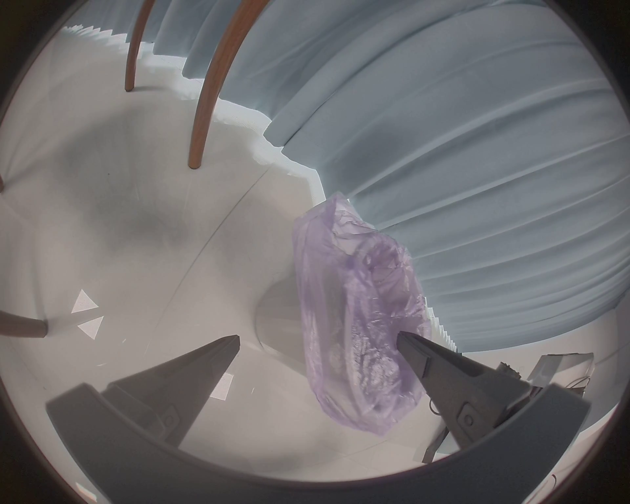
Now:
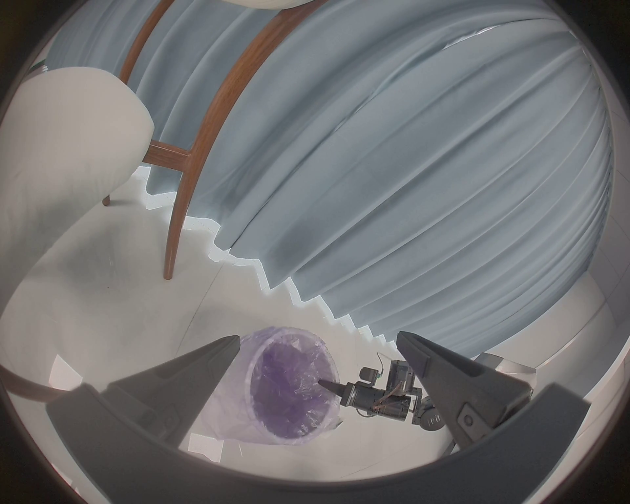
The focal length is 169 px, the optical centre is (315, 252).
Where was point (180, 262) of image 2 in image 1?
[215, 153]
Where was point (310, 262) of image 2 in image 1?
[381, 184]
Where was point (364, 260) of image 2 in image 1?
[456, 189]
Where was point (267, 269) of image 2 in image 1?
[327, 184]
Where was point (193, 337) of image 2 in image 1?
[218, 249]
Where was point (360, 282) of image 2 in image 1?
[434, 223]
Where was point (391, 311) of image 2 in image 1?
[454, 269]
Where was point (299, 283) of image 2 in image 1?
[361, 208]
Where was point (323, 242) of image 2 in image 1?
[420, 146]
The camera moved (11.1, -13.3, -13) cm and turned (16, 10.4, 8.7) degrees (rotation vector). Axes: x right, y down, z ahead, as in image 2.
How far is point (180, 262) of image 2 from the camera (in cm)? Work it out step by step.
In image 1: (215, 153)
Lens distortion: too large to triangulate
Depth ≈ 45.4 cm
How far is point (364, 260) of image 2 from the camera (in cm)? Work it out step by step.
In image 1: (456, 189)
Lens distortion: too large to triangulate
Depth ≈ 58.5 cm
